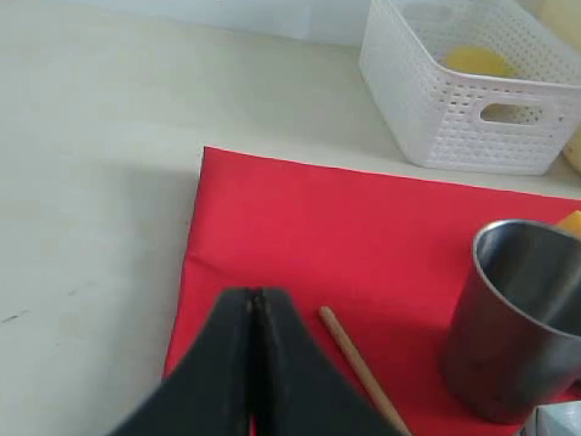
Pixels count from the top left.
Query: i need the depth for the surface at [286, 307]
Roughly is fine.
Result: 11cm
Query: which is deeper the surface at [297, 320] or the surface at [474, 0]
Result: The surface at [474, 0]
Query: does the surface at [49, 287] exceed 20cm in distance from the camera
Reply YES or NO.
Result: YES
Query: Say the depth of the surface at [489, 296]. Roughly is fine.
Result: 28cm
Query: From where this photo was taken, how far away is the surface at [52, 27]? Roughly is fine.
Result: 58cm
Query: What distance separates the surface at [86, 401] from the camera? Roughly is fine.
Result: 29cm
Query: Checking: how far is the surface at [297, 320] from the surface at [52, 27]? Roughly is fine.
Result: 57cm
